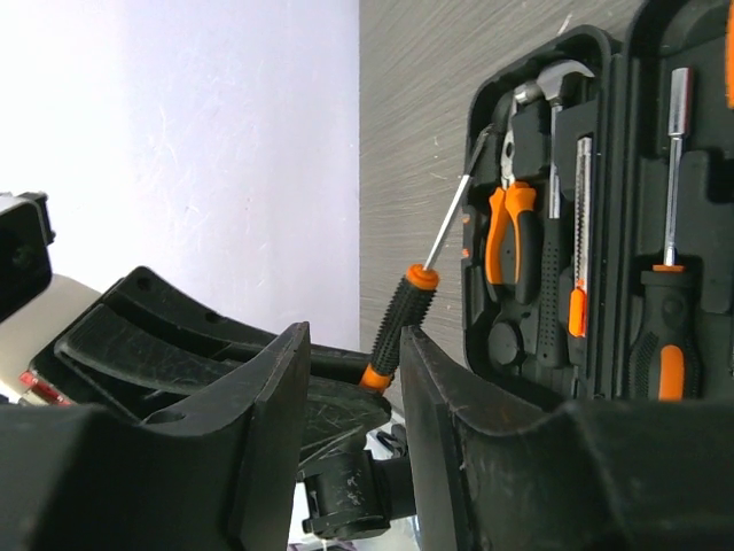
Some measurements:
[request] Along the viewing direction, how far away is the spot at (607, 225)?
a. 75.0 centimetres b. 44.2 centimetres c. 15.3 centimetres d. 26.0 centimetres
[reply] d. 26.0 centimetres
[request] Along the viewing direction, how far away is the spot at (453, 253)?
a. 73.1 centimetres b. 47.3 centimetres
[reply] b. 47.3 centimetres
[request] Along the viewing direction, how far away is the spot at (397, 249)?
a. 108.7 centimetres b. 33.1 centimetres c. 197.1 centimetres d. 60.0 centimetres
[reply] d. 60.0 centimetres
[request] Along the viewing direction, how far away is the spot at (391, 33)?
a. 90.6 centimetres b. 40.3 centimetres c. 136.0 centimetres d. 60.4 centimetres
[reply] d. 60.4 centimetres
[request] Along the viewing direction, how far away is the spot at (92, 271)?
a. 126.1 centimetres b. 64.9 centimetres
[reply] b. 64.9 centimetres
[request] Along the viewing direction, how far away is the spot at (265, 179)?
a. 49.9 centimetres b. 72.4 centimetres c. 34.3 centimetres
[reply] b. 72.4 centimetres
